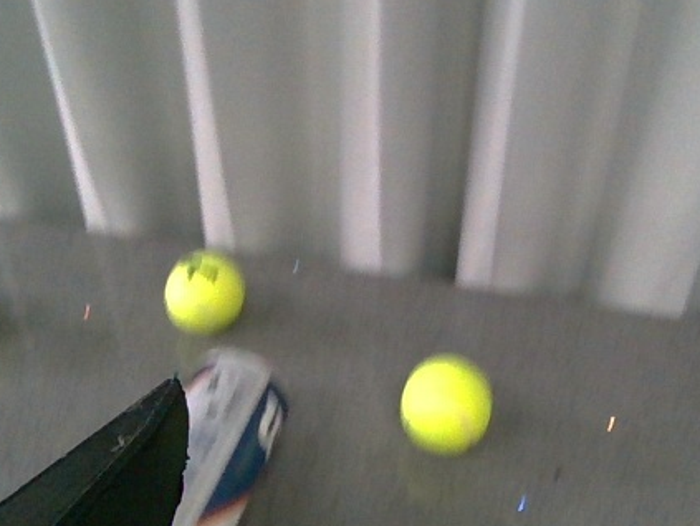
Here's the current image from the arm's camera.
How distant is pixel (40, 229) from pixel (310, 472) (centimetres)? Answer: 46.1 cm
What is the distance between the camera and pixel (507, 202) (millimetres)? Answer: 612 mm
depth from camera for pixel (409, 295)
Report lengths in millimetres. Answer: 660 mm
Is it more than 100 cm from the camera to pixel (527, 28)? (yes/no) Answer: No
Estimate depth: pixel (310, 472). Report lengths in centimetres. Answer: 48.2 cm
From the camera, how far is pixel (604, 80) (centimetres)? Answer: 55.0 cm
